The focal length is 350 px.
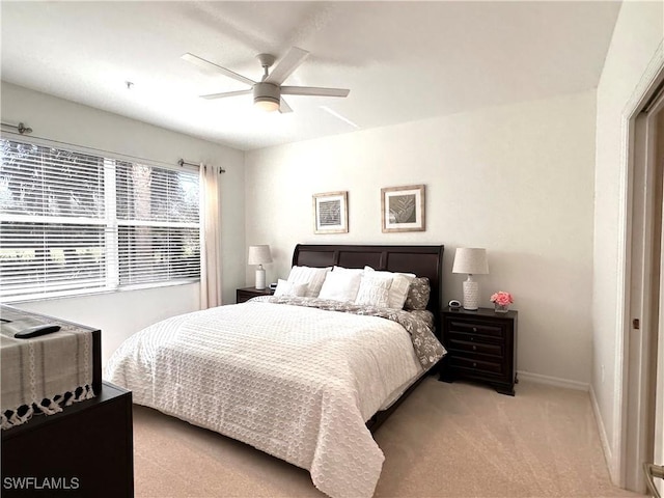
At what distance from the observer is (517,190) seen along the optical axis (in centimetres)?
342

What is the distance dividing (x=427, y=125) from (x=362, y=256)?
1.65 m

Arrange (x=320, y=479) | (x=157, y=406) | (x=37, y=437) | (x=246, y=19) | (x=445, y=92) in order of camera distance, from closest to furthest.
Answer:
1. (x=37, y=437)
2. (x=320, y=479)
3. (x=246, y=19)
4. (x=157, y=406)
5. (x=445, y=92)

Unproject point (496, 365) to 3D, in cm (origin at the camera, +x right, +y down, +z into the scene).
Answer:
(148, 105, 315)

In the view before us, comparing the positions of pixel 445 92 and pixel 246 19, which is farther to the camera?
pixel 445 92

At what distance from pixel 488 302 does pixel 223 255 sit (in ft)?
11.6

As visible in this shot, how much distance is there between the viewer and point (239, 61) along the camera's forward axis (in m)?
2.63

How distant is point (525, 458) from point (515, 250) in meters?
1.91

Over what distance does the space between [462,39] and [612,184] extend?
54.1 inches

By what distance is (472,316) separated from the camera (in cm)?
326

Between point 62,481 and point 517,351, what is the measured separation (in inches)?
144

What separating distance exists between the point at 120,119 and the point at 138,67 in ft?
4.43

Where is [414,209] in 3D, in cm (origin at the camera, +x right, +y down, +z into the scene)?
(94, -45, 397)

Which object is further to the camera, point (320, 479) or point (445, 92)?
point (445, 92)

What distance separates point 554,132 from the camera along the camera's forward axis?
324 cm

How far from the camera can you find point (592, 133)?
121 inches

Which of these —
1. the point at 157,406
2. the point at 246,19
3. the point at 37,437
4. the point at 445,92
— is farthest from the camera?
the point at 445,92

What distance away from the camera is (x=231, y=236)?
518 centimetres

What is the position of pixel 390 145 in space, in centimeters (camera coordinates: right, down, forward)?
(69, -121, 410)

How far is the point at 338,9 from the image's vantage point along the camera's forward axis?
2053 millimetres

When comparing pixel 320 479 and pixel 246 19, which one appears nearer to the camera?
pixel 320 479

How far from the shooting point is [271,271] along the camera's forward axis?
16.8ft

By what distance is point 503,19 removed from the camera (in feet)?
6.97
